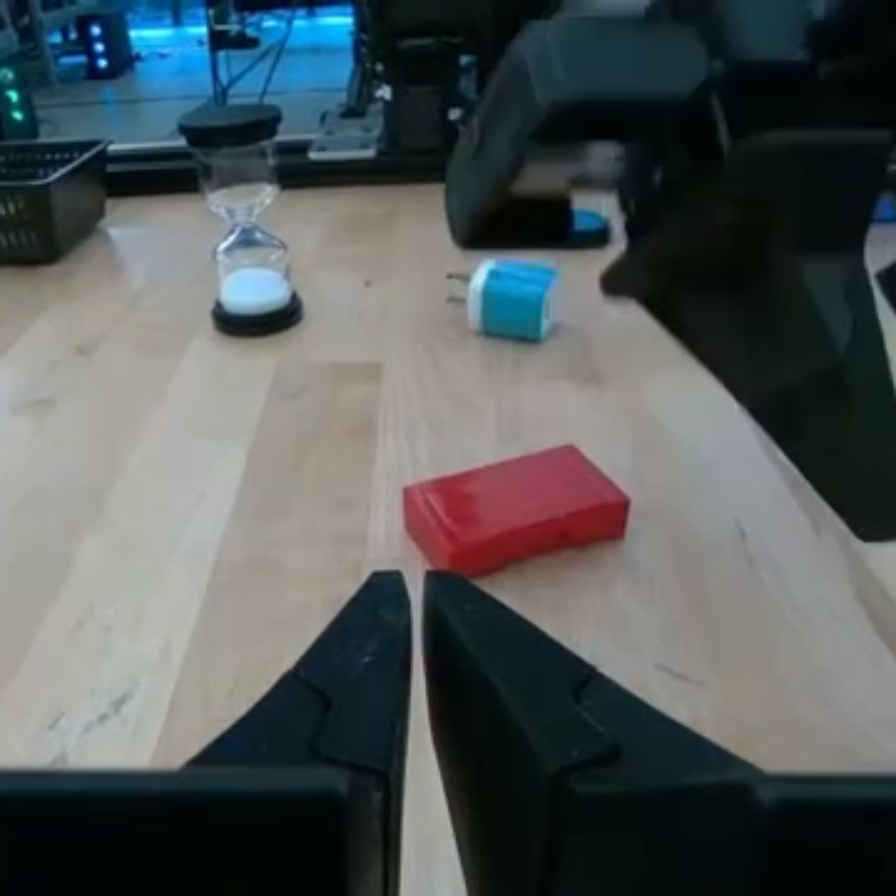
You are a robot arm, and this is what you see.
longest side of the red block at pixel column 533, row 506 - 6 cm.
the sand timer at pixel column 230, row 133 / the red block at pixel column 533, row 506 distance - 21 cm.
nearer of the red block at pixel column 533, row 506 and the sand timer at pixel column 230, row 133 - The red block.
